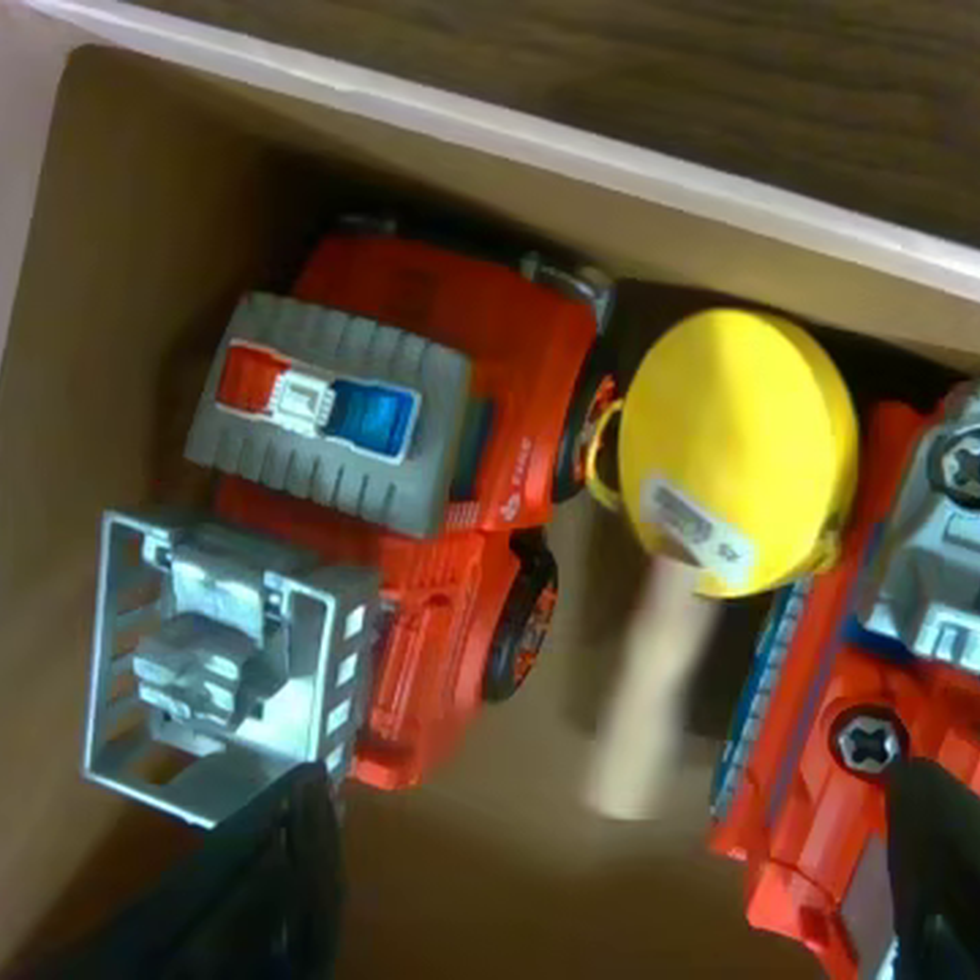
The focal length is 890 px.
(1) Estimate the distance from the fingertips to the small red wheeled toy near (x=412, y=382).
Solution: Approximately 2.6 inches.
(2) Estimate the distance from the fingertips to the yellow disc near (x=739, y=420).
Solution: Approximately 3.4 inches.
